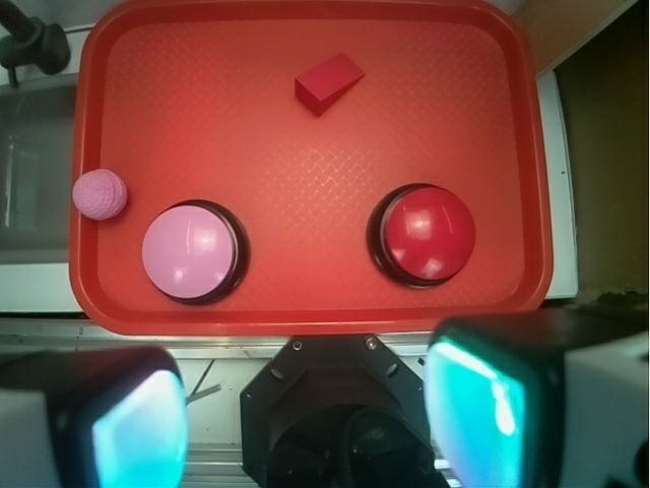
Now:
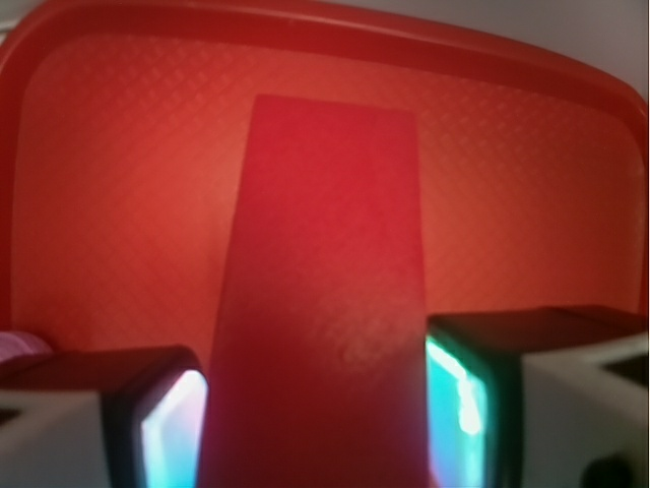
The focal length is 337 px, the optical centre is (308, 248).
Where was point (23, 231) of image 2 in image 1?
[110, 128]
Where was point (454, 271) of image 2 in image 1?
[361, 127]
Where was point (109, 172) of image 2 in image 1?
[155, 92]
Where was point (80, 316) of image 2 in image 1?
[142, 170]
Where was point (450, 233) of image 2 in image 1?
[355, 105]
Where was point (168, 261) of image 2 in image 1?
[189, 135]
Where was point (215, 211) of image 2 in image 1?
[213, 106]
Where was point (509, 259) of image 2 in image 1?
[398, 118]
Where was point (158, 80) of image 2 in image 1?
[179, 44]
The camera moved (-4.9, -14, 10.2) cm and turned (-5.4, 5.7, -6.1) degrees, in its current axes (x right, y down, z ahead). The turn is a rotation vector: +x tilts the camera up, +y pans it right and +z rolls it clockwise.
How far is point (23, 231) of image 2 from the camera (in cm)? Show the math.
In image 1: (110, 128)
Lens distortion: too large to triangulate
Depth by eye ≈ 14.9 cm
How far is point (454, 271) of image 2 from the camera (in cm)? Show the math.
In image 1: (361, 127)
Lens distortion: small
Without the rotation = (361, 127) rotated by (5.4, -5.7, 6.1) degrees = (343, 96)
Disparity in y = 96 − 271 = -175 px
Pixels from centre = 96 − 248 = -152 px
Depth = (focal length × move down − pixels from centre × move ahead) / disparity = (337 × (-14) − (-152) × 10.2) / (-175) = (-4718 − (-1550.4)) / (-175) = -3167.6 / (-175) = 18.1 cm
